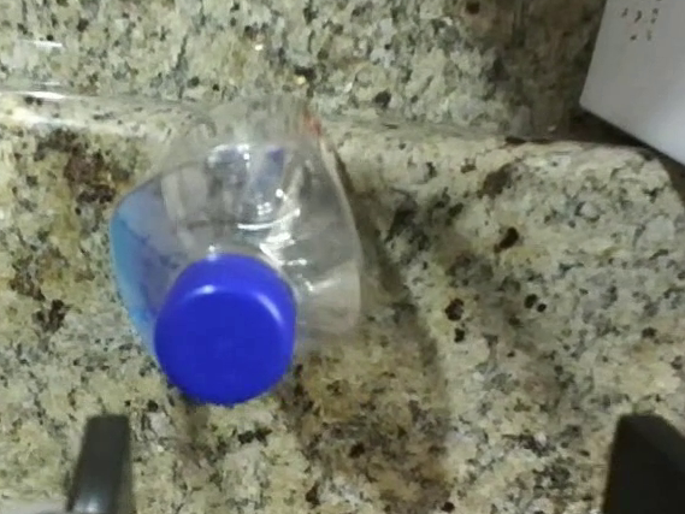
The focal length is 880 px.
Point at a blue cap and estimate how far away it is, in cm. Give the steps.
Position in the image: (224, 332)
Edges: (214, 404), (236, 256)
Size in the image = √((236 − 214)² + (404 − 256)²) = 150 px
Real size ≈ 3.2 cm
Distance = focal length × real size / size in the image = 880 × 3.2 / 150 = 18.8 cm
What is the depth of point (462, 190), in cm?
34.4
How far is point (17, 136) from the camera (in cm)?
35.3
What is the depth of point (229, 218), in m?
0.209
